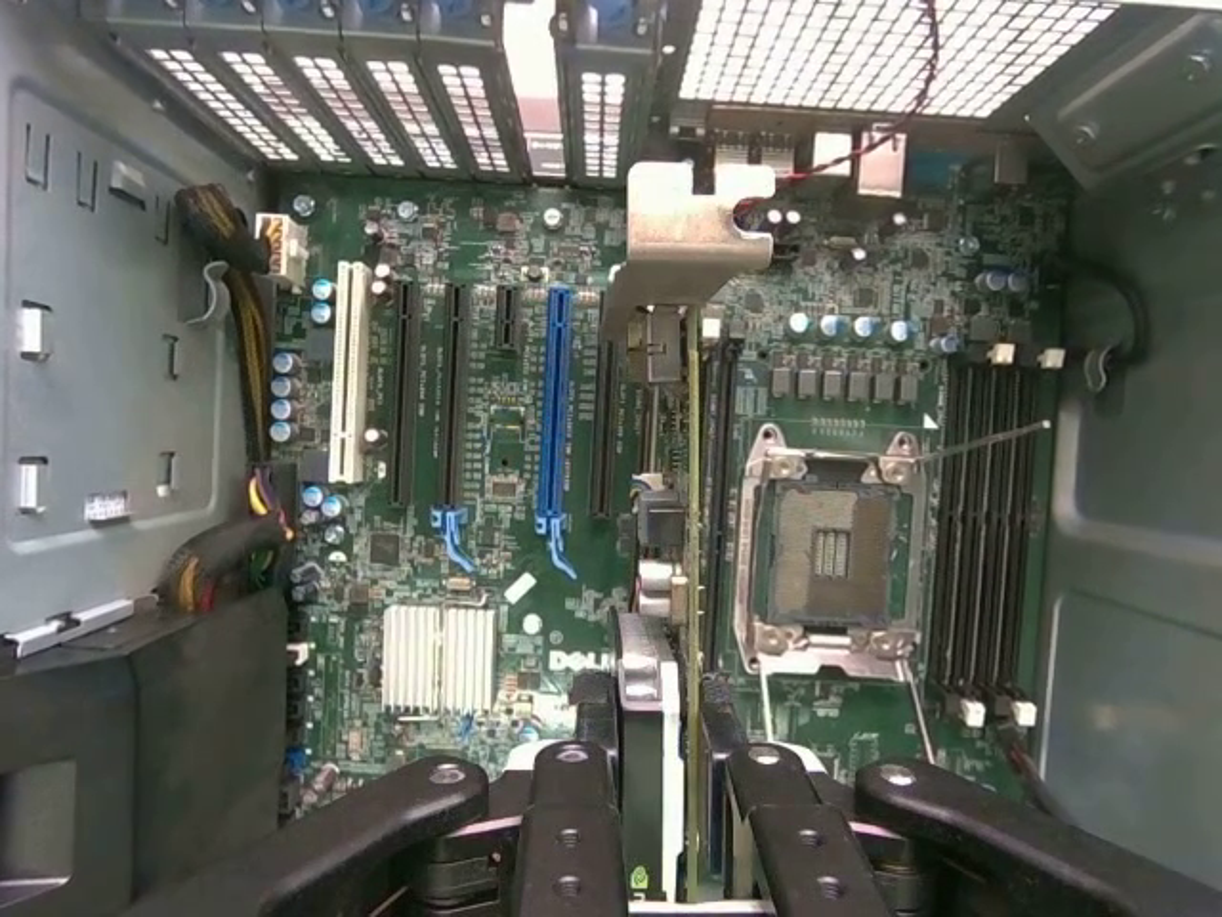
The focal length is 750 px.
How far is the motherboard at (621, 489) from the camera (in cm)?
30.9
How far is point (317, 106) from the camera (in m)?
0.238
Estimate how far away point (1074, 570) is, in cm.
29.7
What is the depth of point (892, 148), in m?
0.277
